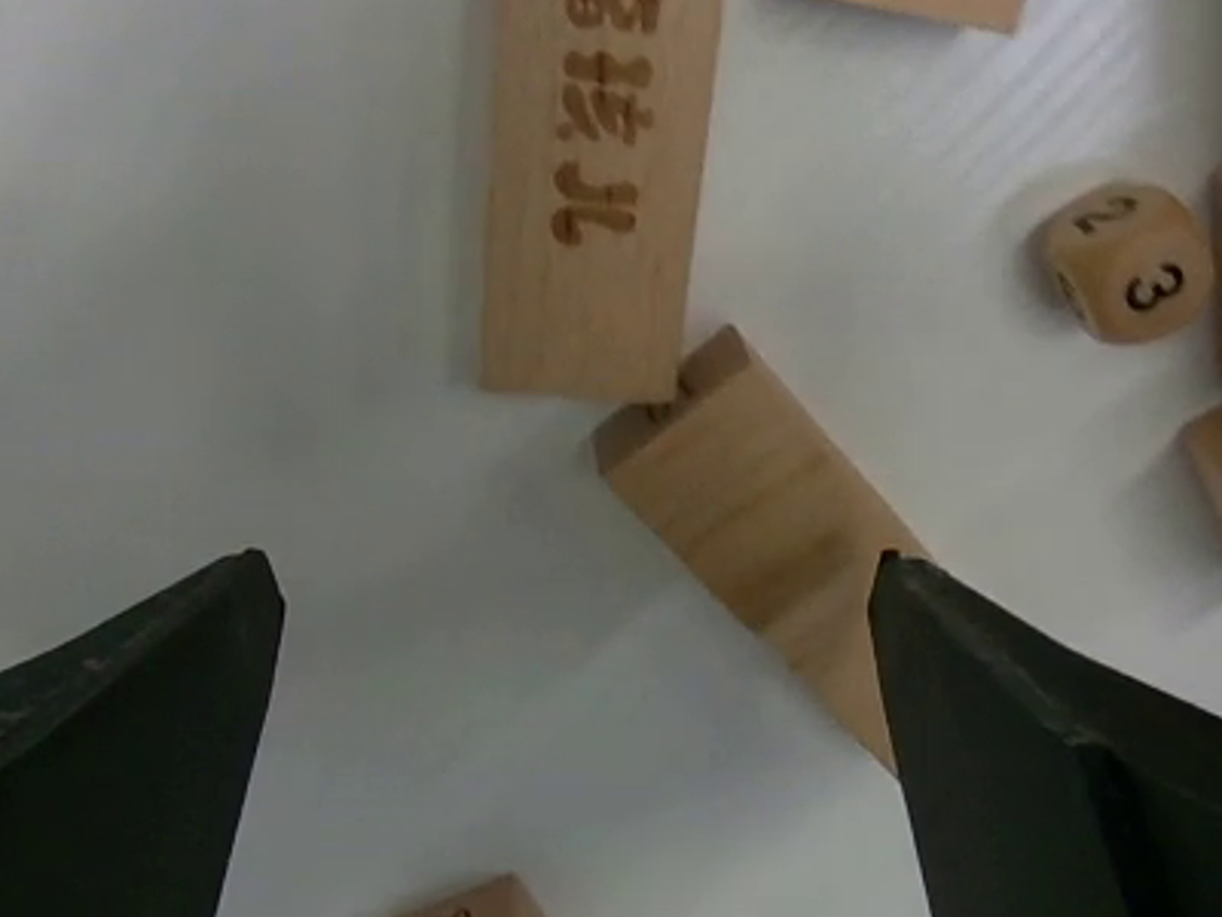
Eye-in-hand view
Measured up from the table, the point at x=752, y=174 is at 0.000 meters.
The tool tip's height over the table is 0.021 meters.
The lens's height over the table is 0.146 meters.
